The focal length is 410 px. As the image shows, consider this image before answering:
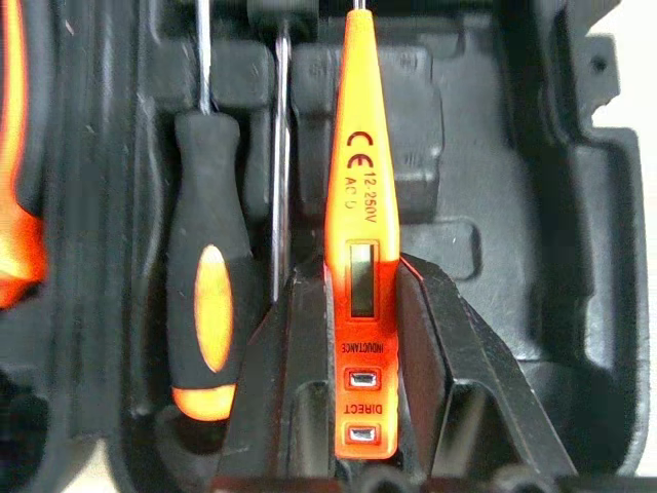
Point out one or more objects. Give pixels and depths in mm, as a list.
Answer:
- orange-and-black screwdriver [204,309]: 100 mm
- small red screwdriver [359,235]: 88 mm

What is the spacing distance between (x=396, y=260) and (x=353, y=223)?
12mm

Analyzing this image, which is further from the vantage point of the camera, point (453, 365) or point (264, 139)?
point (264, 139)

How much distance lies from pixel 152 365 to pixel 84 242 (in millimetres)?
34

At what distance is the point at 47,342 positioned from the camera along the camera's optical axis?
9.1 cm

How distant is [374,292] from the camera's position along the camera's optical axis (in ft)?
0.29

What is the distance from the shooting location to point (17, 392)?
0.329 feet

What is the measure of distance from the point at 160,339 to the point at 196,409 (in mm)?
21

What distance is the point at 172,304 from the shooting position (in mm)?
101

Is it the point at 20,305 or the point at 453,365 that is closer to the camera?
the point at 453,365

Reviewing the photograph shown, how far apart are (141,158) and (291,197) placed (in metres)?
0.04

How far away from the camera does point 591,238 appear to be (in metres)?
0.11

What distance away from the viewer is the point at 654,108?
0.406 ft

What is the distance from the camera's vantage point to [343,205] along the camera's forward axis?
0.09 meters

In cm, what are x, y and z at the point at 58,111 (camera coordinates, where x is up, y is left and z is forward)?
(3.3, 6.6, 9.8)

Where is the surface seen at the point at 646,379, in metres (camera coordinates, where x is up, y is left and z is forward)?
(-0.034, -0.081, 0.101)

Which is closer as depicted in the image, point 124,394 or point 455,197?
point 124,394

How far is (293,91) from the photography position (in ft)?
0.37
